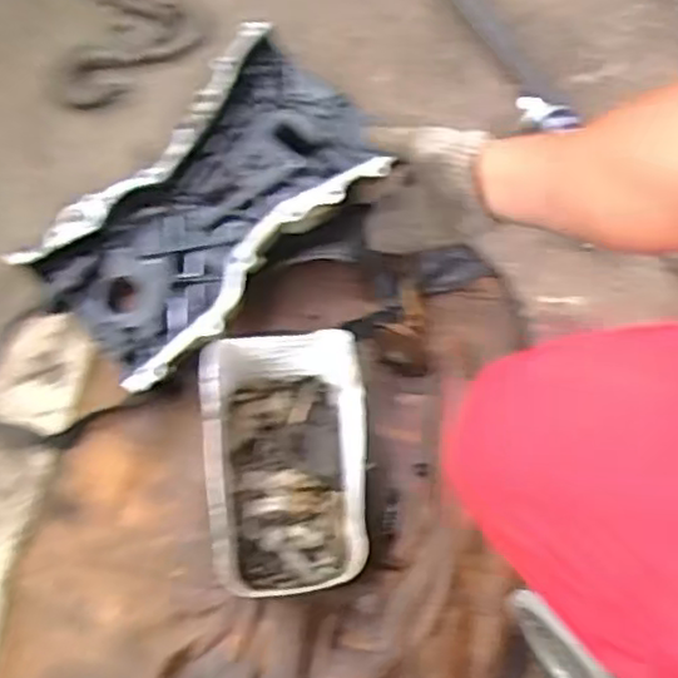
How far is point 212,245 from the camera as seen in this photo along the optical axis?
2.577 ft

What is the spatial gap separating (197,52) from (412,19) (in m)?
0.259

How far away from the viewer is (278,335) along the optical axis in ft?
2.256

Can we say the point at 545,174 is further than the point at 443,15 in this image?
No

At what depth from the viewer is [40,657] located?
2.164ft

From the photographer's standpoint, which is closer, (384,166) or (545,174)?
(545,174)

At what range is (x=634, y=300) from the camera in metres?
0.817

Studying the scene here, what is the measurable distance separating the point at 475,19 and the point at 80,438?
660mm

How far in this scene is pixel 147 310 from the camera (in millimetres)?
767

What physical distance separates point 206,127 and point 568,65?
0.437 metres

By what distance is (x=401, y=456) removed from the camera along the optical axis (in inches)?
29.33

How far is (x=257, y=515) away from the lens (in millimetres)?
713

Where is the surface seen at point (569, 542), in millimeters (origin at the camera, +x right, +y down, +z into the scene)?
(122, 108, 420)

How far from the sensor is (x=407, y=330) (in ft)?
2.379

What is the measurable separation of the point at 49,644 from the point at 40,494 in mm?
128

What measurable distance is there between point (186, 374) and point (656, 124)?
0.479 meters

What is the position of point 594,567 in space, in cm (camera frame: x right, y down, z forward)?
(13.4, 11.9, 41.5)

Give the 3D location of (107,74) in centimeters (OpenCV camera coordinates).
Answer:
(-26.5, -30.2, 91.3)

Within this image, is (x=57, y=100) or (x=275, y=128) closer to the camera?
(x=275, y=128)

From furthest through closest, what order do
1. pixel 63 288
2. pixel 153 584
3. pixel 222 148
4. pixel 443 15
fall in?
pixel 443 15 > pixel 222 148 > pixel 63 288 > pixel 153 584

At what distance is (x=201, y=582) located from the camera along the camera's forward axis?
0.694m

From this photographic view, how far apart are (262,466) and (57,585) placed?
0.203 metres

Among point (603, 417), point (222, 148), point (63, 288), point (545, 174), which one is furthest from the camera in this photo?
point (222, 148)
